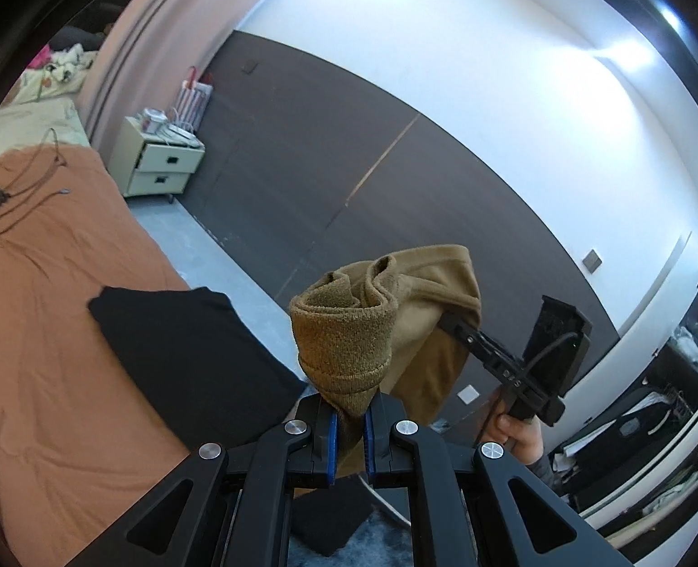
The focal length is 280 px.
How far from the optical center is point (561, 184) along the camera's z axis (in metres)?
0.867

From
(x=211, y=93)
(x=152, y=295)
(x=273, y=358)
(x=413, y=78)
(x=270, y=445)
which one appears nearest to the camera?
(x=270, y=445)

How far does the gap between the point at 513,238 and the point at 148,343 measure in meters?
1.219

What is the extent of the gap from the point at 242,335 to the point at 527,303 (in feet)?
3.698

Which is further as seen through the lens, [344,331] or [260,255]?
[260,255]

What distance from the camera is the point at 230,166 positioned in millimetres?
1277

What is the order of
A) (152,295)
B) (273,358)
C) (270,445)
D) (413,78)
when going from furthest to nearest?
1. (413,78)
2. (273,358)
3. (152,295)
4. (270,445)

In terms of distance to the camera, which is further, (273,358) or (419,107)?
(419,107)

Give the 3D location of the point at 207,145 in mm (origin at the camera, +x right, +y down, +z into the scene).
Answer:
(-786, -785, 1280)

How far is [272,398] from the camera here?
1.392 feet

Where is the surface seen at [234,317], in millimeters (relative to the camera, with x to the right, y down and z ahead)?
(-223, 64, 511)

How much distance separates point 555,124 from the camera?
2.630 feet

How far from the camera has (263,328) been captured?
1184 mm

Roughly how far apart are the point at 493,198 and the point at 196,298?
108.1 centimetres

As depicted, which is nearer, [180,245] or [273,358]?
[273,358]

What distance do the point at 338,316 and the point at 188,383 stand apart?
1.227ft

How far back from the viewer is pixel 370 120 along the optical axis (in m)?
1.051

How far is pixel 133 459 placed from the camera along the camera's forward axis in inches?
8.36

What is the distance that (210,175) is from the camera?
131.9cm

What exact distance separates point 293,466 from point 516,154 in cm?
123.6

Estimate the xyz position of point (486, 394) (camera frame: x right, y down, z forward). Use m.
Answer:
(0.665, 0.524, 1.145)

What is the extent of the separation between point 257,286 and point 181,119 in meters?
1.034

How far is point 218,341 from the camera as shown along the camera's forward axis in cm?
44.0
